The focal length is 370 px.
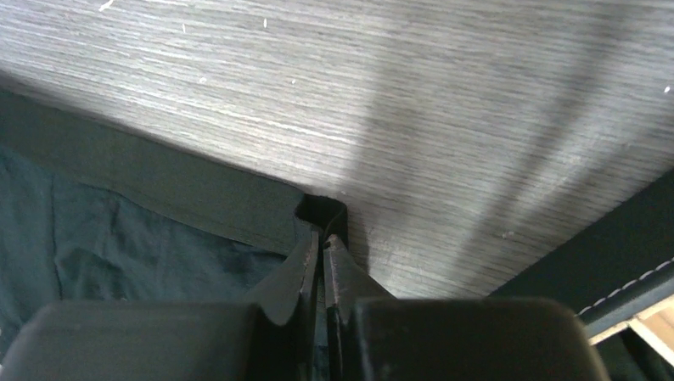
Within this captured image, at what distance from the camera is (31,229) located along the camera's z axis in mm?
246

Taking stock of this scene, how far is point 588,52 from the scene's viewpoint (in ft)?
0.429

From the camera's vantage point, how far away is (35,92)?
0.693ft

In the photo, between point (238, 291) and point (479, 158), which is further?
point (238, 291)

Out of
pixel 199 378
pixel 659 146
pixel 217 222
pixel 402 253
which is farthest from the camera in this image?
pixel 217 222

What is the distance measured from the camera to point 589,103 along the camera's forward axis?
135 mm

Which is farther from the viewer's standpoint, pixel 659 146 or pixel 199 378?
pixel 659 146

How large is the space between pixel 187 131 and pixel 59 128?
9.1 centimetres

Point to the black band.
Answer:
(183, 188)

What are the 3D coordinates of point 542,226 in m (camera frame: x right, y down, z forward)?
(0.084, 0.015, 0.151)

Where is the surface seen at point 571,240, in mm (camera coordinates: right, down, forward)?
(93, 20, 147)

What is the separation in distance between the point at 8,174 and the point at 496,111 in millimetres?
302

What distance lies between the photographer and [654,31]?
0.408 feet

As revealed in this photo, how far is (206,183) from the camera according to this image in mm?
193

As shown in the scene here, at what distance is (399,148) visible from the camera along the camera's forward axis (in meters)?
0.159

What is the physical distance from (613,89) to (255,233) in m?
0.164

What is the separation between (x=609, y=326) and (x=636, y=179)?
61 mm

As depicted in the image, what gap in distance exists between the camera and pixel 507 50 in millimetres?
138
